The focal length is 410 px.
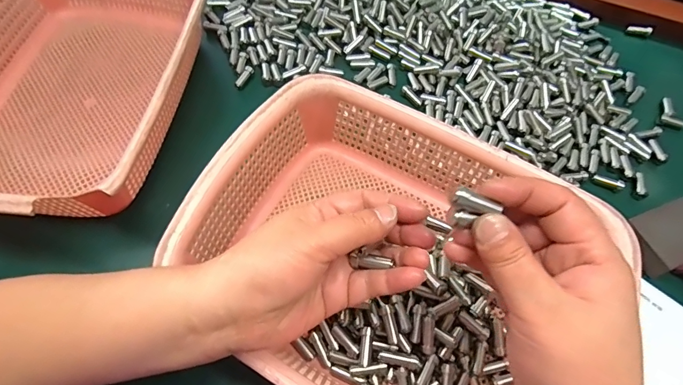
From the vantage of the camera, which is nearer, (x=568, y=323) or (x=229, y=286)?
(x=568, y=323)

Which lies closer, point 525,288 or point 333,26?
point 525,288

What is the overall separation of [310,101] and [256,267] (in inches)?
6.86

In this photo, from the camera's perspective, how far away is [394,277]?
0.226m

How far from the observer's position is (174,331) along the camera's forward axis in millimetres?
208

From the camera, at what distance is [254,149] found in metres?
0.318

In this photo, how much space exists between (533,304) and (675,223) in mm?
267

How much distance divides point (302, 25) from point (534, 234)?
1.173 ft

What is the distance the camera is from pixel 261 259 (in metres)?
0.206

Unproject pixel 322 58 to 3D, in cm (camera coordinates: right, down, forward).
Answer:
(-2.1, -14.5, 44.1)

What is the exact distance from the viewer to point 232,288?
20.1cm

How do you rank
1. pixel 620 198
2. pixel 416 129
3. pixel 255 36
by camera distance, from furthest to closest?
1. pixel 255 36
2. pixel 620 198
3. pixel 416 129

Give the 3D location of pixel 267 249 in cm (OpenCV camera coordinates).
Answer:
(-3.8, 2.9, 20.8)

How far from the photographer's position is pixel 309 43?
0.451m

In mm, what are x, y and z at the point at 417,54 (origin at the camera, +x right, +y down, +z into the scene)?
(84, -153, 453)

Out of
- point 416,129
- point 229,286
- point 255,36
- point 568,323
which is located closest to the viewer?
point 568,323

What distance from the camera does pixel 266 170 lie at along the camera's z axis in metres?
0.346

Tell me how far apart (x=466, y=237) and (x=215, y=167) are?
0.181 m

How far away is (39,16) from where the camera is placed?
0.426 metres

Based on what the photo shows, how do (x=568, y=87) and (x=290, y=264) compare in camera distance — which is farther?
(x=568, y=87)

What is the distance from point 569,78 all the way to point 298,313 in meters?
0.380

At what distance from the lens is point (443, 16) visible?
18.20 inches

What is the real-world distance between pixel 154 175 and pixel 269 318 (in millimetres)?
226
